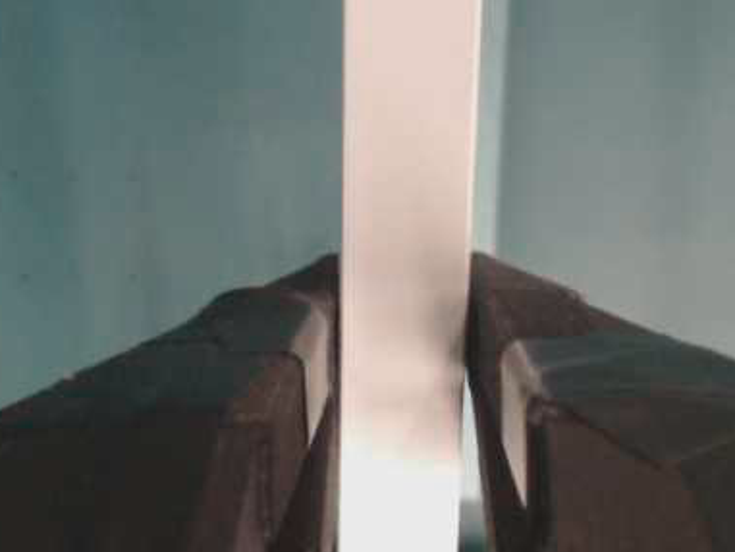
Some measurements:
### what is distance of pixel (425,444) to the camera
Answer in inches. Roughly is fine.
6 inches

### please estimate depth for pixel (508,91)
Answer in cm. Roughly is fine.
42 centimetres

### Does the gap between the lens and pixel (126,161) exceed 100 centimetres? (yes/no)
no

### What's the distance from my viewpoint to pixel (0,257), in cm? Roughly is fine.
44 centimetres

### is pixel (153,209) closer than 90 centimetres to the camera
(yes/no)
yes

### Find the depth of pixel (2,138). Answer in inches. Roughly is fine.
17 inches

